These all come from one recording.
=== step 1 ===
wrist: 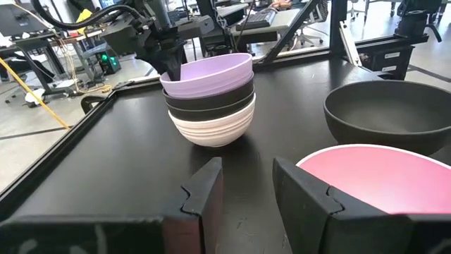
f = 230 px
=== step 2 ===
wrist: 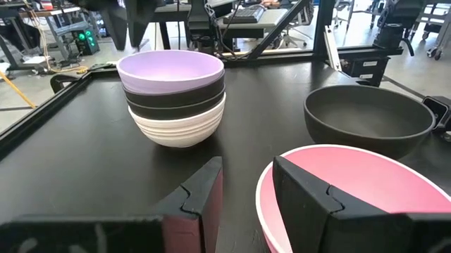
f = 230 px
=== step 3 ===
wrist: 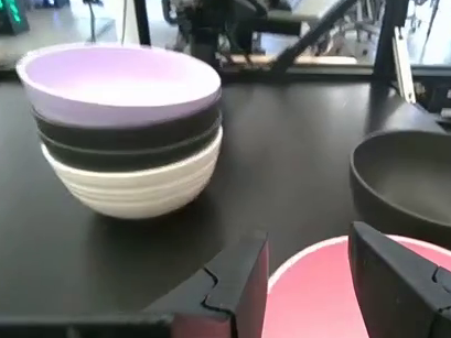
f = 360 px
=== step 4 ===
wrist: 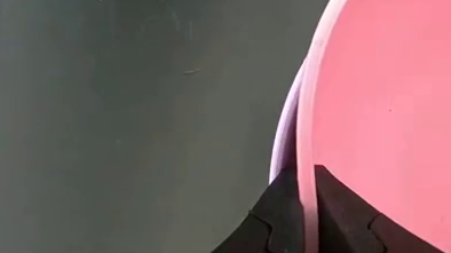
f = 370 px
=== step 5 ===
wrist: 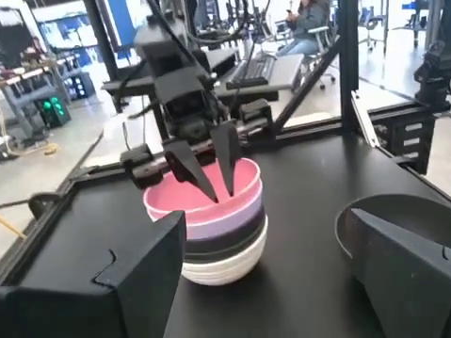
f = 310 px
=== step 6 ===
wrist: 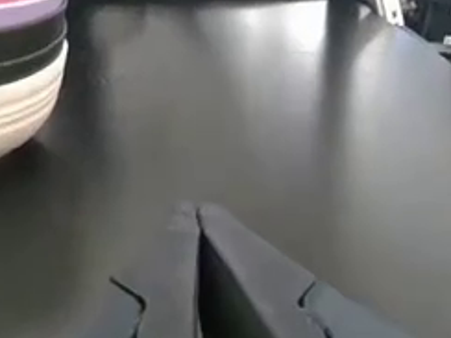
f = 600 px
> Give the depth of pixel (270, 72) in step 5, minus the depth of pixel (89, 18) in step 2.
-3.50 m.
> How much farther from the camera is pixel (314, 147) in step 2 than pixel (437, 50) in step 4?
0.12 m.
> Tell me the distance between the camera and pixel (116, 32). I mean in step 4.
0.24 m.
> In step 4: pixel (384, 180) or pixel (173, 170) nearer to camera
Pixel (384, 180).
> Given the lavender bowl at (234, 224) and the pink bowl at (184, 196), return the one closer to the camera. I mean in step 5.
The lavender bowl.
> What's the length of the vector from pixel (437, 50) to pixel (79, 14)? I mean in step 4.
0.21 m.
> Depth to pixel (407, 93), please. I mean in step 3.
0.62 m.
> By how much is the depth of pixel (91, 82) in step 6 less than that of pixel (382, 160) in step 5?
0.11 m.
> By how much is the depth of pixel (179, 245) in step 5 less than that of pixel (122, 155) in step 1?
0.33 m.
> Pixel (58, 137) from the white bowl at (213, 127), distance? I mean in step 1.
2.85 m.
